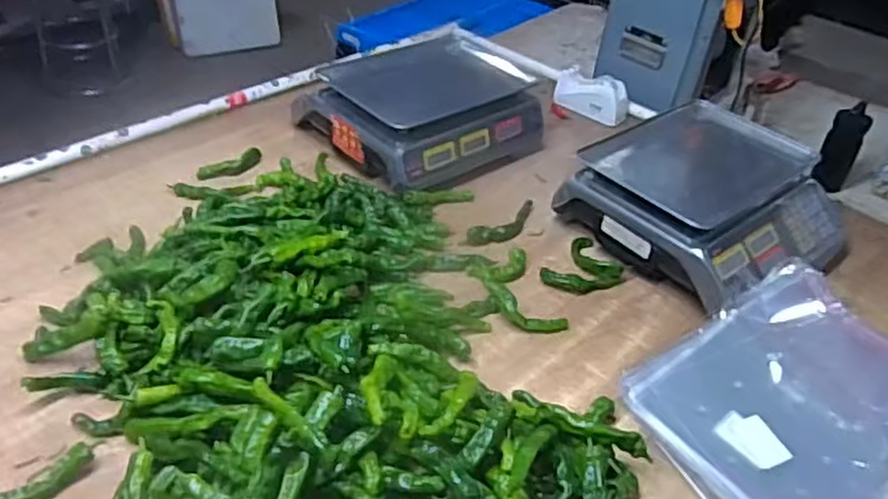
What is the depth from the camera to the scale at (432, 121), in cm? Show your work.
Edge pixels: (295, 126), (523, 70)
True size across the line of sight ≈ 41.2 cm
Size in pixels = √((523 − 295)² + (126 − 70)²) = 235 px
Focal length ≈ 730 px
Distance from the camera = focal length × true size ÷ size in pixels = 730 × 41.2 ÷ 235 = 128.0 cm
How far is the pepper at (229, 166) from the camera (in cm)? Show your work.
Edge pixels: (198, 179), (262, 154)
True size across the line of sight ≈ 11.2 cm
Size in pixels = √((262 − 198)² + (179 − 154)²) = 69 px
Distance from the camera = focal length × true size ÷ size in pixels = 730 × 11.2 ÷ 69 = 118.5 cm
